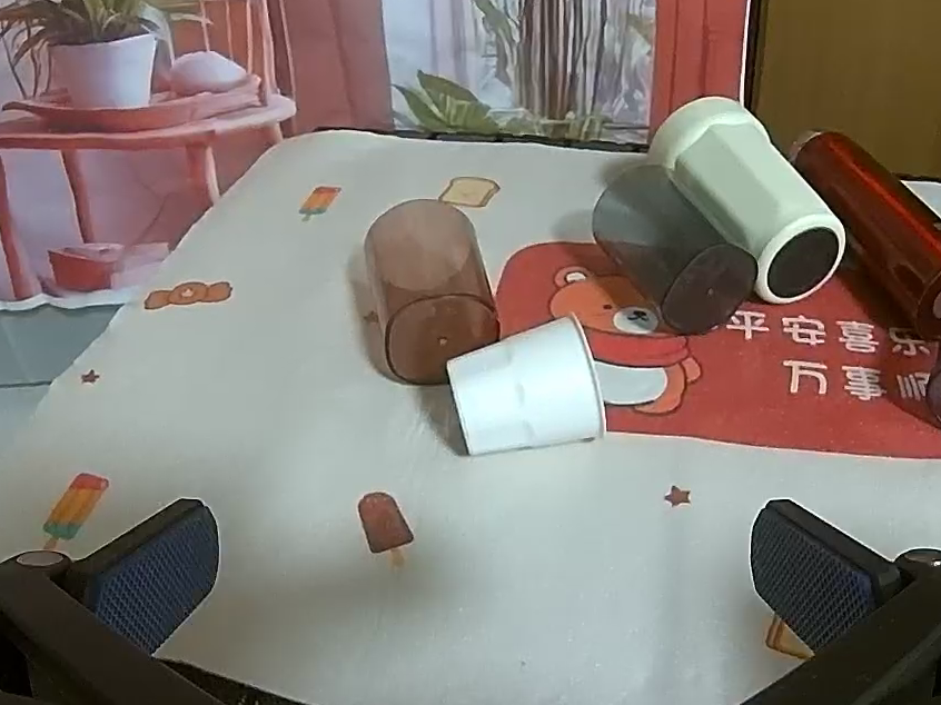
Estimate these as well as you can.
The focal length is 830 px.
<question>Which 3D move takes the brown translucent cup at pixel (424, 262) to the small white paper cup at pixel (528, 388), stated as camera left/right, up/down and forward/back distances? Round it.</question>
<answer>Right by 0.05 meters, down by 0.06 meters, back by 0.06 meters</answer>
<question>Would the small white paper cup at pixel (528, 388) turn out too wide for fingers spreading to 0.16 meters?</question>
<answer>No</answer>
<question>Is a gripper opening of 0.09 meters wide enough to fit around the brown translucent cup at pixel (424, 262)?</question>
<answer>Yes</answer>
